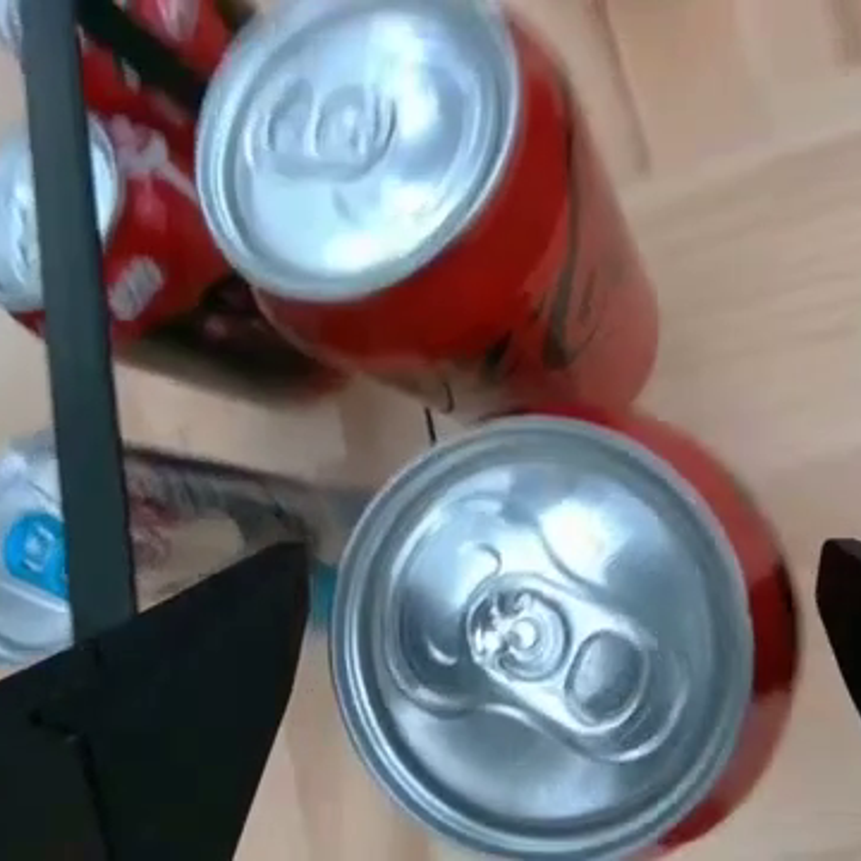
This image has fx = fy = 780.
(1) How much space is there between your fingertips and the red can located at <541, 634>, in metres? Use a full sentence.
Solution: Distance from the claw tips to the red can located at <541, 634> is estimated at 0.015 m.
